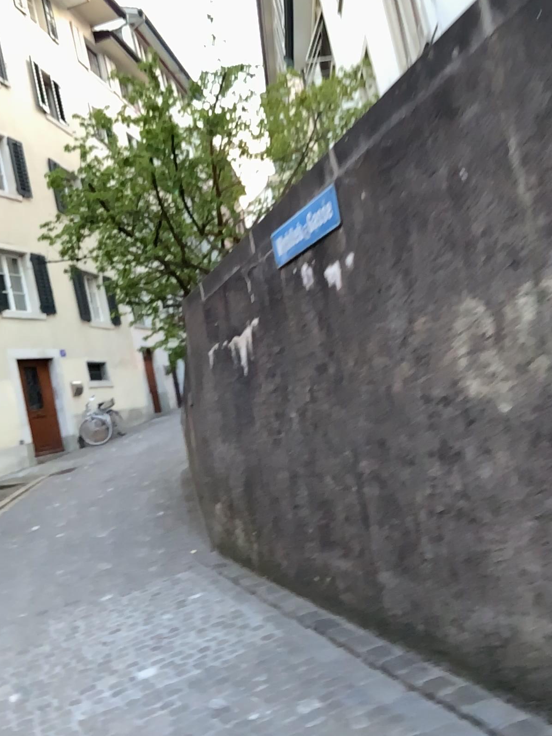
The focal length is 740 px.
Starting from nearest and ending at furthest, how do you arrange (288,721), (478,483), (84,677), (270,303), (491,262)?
(491,262) → (478,483) → (288,721) → (84,677) → (270,303)

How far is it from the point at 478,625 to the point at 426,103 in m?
2.00

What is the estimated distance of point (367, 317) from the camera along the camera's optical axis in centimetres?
342

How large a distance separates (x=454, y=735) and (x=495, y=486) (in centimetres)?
86

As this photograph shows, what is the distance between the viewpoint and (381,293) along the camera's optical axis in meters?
3.29

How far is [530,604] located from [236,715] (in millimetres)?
1368

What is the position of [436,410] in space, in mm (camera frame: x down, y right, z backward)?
(171, 644, -2974)

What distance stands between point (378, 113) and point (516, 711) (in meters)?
2.38

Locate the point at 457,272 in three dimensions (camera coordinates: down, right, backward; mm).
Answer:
(-357, 680, -2758)

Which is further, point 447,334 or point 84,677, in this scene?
point 84,677

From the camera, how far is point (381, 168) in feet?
10.3

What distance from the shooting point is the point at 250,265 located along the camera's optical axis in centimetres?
470

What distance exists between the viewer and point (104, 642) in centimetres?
453

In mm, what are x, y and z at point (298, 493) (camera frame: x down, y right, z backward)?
(729, 132, -4348)

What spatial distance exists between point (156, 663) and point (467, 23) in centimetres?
339

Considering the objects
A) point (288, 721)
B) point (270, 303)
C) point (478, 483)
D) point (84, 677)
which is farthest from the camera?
point (270, 303)

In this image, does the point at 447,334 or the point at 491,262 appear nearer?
the point at 491,262

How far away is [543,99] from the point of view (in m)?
2.24

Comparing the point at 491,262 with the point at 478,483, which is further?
the point at 478,483

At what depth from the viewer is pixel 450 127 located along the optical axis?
2.69 meters

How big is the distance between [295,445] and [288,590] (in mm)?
965

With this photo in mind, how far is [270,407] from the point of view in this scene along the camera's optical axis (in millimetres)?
4639

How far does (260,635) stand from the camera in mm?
4016
